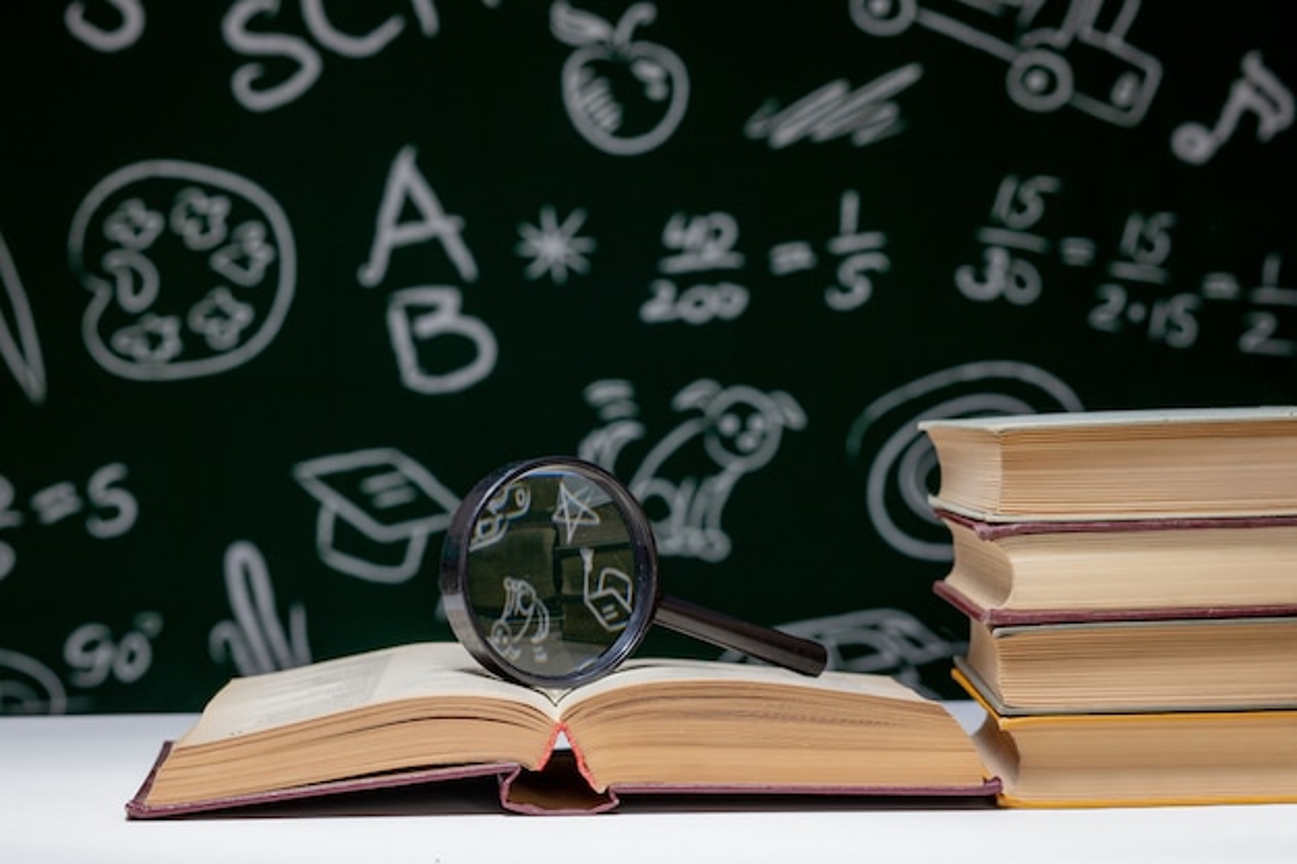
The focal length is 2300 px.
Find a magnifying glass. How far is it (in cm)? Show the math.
Position in the image: (574, 579)
Opposite edges: (446, 533), (823, 670)
Span in the image = √((823 - 446)² + (670 - 533)²) = 401 px
Actual span ≈ 13.8 cm
Depth = focal length · actual span / span in the image = 2300 · 13.8 / 401 = 79.2 cm
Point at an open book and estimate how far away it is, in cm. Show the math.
Position in the image: (525, 730)
Opposite edges: (164, 749), (966, 736)
Span in the image = √((966 - 164)² + (749 - 736)²) = 802 px
Actual span ≈ 25.9 cm
Depth = focal length · actual span / span in the image = 2300 · 25.9 / 802 = 74.3 cm
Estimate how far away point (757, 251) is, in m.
0.913
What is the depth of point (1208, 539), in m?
0.756
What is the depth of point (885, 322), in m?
0.917
